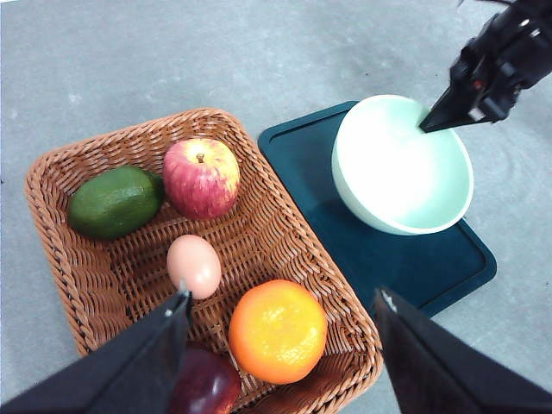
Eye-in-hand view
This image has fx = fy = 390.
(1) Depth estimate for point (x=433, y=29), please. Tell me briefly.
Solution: The photo places point (x=433, y=29) at a depth of 64.4 cm.
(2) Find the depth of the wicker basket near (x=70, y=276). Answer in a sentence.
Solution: In camera coordinates, the wicker basket near (x=70, y=276) has a depth of 29.6 cm.
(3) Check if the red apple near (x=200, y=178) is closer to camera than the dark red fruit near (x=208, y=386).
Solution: No.
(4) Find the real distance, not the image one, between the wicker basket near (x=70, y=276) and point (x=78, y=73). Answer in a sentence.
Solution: A straight line from the wicker basket near (x=70, y=276) to point (x=78, y=73) would be 30.2 cm long.
